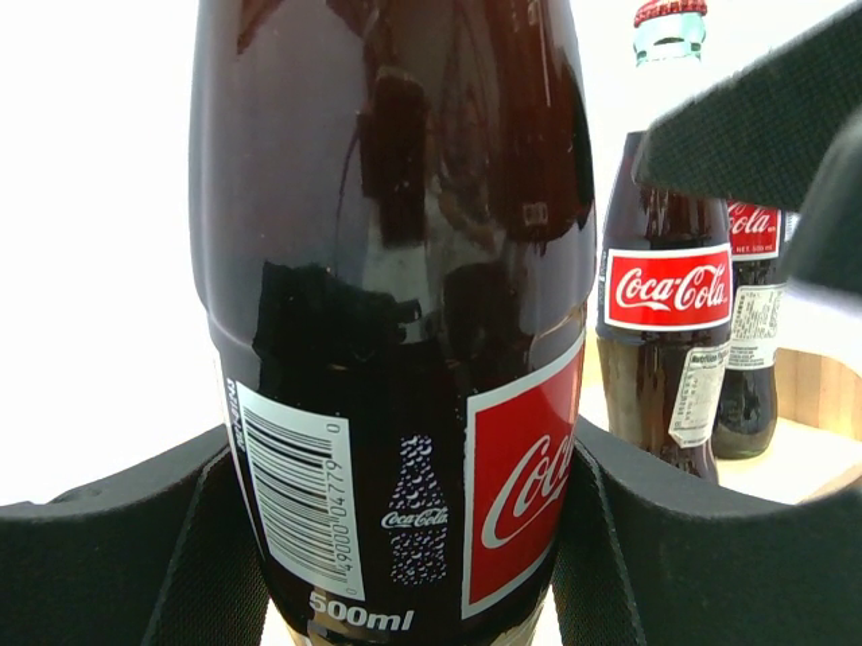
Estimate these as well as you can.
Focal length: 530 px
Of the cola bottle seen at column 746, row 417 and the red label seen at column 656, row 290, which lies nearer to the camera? Of the cola bottle seen at column 746, row 417 and the red label seen at column 656, row 290, the one in front from the camera's view is the red label.
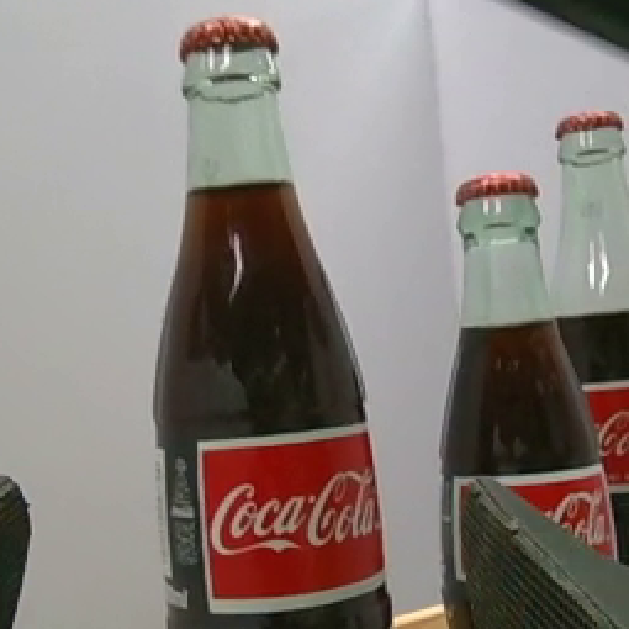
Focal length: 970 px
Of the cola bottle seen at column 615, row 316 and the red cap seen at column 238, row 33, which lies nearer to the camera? Of the cola bottle seen at column 615, row 316 and the red cap seen at column 238, row 33, the one in front from the camera's view is the red cap.
